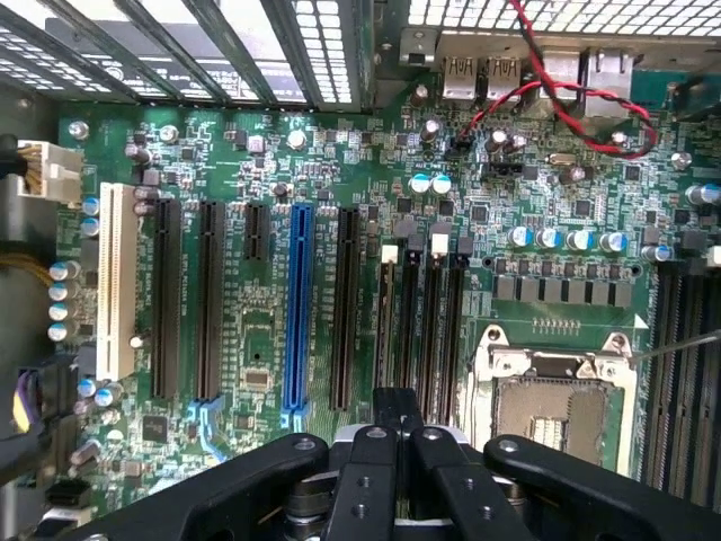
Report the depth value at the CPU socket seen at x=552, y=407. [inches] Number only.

7.9

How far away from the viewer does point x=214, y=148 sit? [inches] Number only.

7.9

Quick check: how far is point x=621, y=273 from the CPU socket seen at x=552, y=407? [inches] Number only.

2.7

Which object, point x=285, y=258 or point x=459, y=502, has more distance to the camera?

point x=285, y=258

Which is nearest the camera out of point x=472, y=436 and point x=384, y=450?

point x=384, y=450

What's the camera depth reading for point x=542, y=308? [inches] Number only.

7.9

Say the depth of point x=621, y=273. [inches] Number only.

7.8

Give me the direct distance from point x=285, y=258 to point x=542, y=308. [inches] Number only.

4.7

